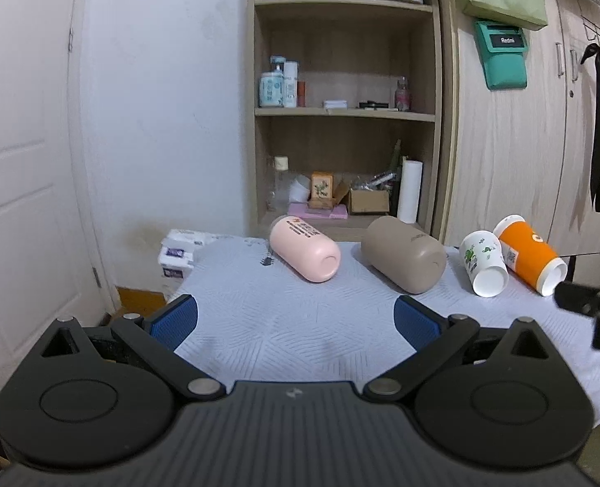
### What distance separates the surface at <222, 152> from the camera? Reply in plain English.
The camera is separated from the surface at <222, 152> by 43.3 inches.

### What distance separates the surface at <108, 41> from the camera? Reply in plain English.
The camera is separated from the surface at <108, 41> by 35.3 inches.

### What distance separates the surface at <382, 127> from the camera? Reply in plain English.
The camera is separated from the surface at <382, 127> by 36.9 inches.

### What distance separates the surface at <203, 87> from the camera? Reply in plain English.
The camera is separated from the surface at <203, 87> by 39.5 inches.

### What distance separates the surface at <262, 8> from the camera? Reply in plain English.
The camera is separated from the surface at <262, 8> by 24.2 inches.

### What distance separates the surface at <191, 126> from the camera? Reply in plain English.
The camera is separated from the surface at <191, 126> by 41.9 inches.

